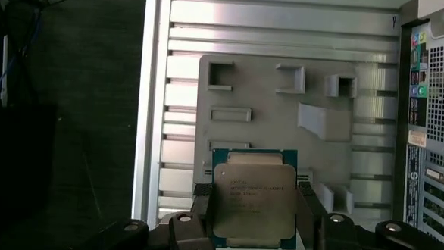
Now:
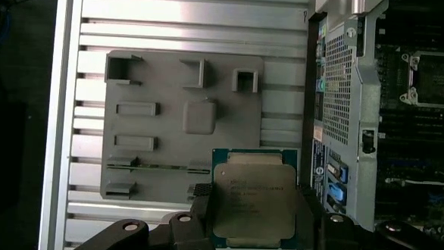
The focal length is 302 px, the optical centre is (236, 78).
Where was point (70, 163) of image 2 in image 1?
[160, 168]
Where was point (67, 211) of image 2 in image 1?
[158, 217]
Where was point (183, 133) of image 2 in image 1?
[276, 139]
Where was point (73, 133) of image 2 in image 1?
[162, 139]
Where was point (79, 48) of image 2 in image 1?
[168, 53]
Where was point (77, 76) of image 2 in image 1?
[166, 82]
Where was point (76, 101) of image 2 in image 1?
[165, 107]
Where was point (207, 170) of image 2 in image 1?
[305, 176]
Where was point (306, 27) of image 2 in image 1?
[397, 33]
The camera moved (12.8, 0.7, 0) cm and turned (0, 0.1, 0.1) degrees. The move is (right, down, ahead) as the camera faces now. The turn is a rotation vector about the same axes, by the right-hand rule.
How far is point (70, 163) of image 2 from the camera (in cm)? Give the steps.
Match in image 1: (160, 168)
Lens distortion: small
Corrected for the turn = (160, 168) rotated by (0, -0.1, -0.1) degrees = (160, 168)
Shift in x = 160 − 70 = 90 px
Pixels from centre = 160 − 236 = -76 px
Depth = (focal length × move right − pixels from centre × move ahead) ÷ shift = (302 × 12.8 − (-76) × 0) ÷ 90 = (3865.6 − 0) ÷ 90 = 3865.6 ÷ 90 = 43.0 cm
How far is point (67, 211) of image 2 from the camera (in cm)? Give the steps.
Match in image 1: (158, 217)
Lens distortion: small
Corrected for the turn = (158, 217) rotated by (0, -0.1, -0.1) degrees = (158, 217)
Shift in x = 158 − 67 = 91 px
Pixels from centre = 158 − 236 = -78 px
Depth = (focal length × move right − pixels from centre × move ahead) ÷ shift = (302 × 12.8 − (-78) × 0) ÷ 91 = (3865.6 − 0) ÷ 91 = 3865.6 ÷ 91 = 42.5 cm
